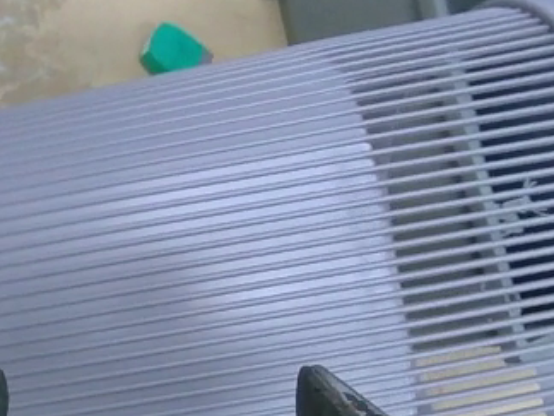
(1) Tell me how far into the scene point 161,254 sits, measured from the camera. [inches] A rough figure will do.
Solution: The depth is 8 in.
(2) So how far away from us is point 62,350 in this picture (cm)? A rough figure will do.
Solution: Maybe 20 cm.
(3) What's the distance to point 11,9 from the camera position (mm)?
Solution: 472 mm from the camera.
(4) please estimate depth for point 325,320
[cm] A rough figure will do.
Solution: Around 22 cm.
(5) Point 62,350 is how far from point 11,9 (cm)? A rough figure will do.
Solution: Around 35 cm, point to point.
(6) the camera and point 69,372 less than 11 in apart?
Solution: yes
